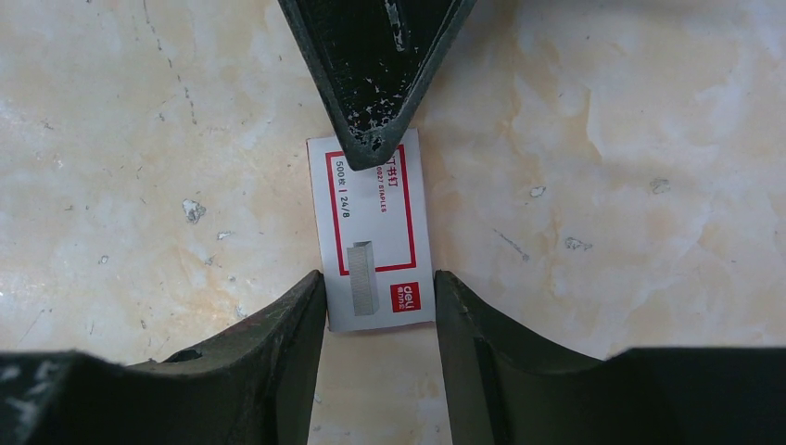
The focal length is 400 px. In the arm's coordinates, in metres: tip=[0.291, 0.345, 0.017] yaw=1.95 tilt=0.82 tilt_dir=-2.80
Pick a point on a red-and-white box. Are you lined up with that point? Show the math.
Red-and-white box: at (369, 201)
Spot straight below the gripper: (382, 280)
Gap right in the image ≈ -0.005 m
Gap up in the image ≈ 0.029 m
Image right, in the arm's axes = (cos(yaw), sin(yaw)) = (cos(1.95), sin(1.95)) = (-0.370, 0.929)
Image up, in the arm's axes = (-sin(yaw), cos(yaw)) = (-0.929, -0.370)
Move = gap right × image right + gap up × image up = -0.005 × (-0.370, 0.929) + 0.029 × (-0.929, -0.370) = (-0.025, -0.015) m
Target = tip + move = (0.291, 0.345) + (-0.025, -0.015) = (0.266, 0.330) m
Distance to move = √((-0.025)² + (-0.015)²) = 0.029 m
Lined up (within 0.02 m)? 0.029 ≥ 0.02, so no
